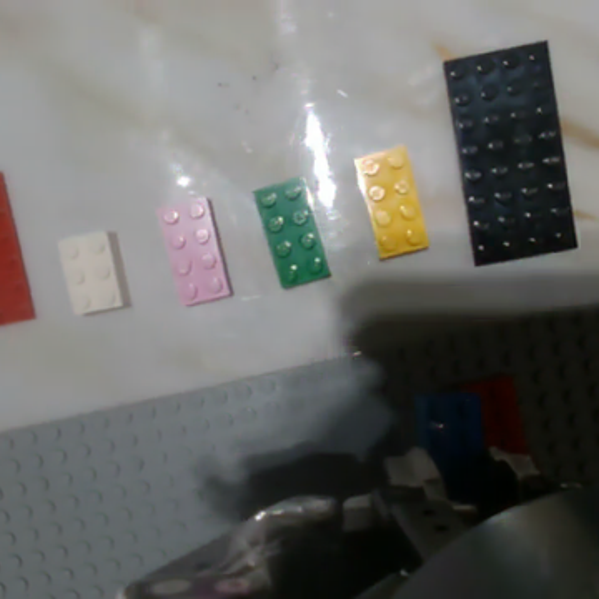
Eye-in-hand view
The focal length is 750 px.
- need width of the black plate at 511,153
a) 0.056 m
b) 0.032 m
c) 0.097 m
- b
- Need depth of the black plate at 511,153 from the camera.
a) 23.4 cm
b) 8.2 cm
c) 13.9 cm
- a
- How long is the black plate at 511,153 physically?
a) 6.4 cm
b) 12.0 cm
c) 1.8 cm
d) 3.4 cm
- a
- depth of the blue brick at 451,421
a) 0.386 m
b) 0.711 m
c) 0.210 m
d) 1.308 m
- c
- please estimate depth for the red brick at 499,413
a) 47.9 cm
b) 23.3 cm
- b
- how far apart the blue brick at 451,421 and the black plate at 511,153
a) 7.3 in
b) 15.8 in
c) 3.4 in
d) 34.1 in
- c
